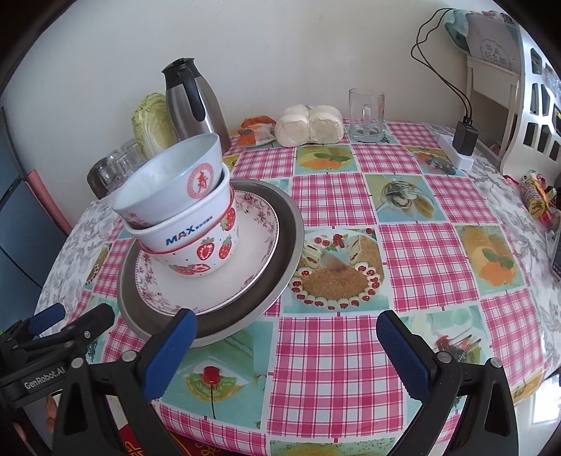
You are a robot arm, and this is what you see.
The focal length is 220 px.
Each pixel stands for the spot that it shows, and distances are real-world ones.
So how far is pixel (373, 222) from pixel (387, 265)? 70 millimeters
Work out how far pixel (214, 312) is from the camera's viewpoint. 170 millimeters
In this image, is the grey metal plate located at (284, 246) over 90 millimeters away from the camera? Yes
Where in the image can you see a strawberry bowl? (207, 253)
